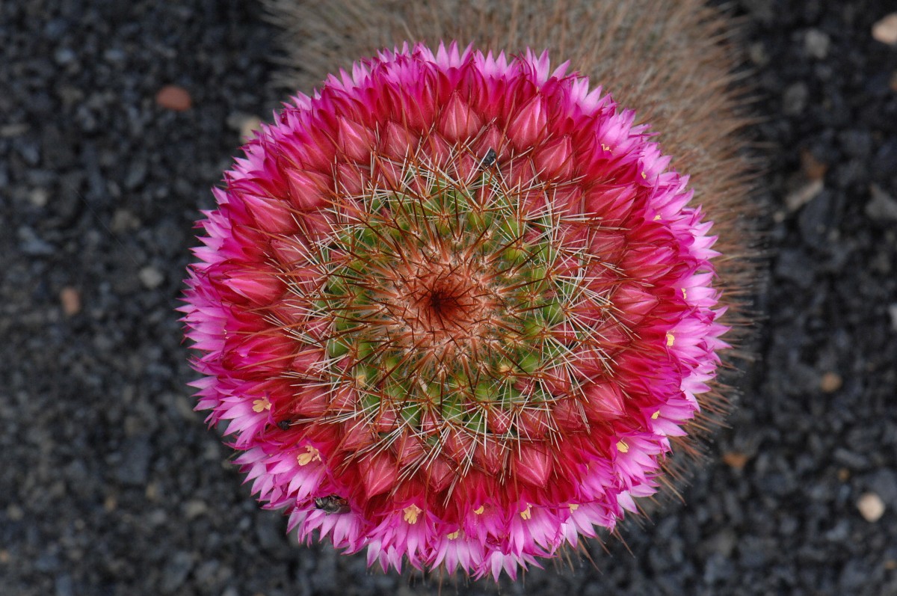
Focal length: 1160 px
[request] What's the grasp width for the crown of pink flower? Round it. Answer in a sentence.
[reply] Measured across, the crown of pink flower comes to 4 inches.
